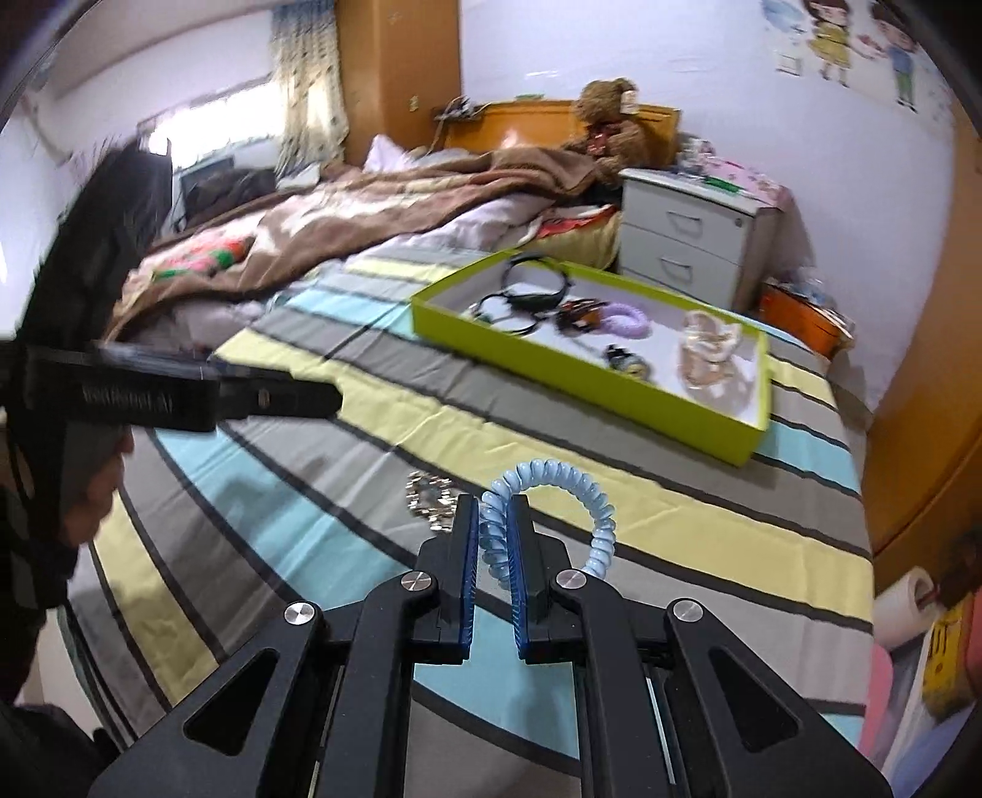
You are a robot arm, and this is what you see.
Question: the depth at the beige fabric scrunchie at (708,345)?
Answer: 0.238 m.

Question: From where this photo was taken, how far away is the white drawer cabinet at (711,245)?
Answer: 0.778 m.

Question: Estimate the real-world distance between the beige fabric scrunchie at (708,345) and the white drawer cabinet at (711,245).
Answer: 0.778 m.

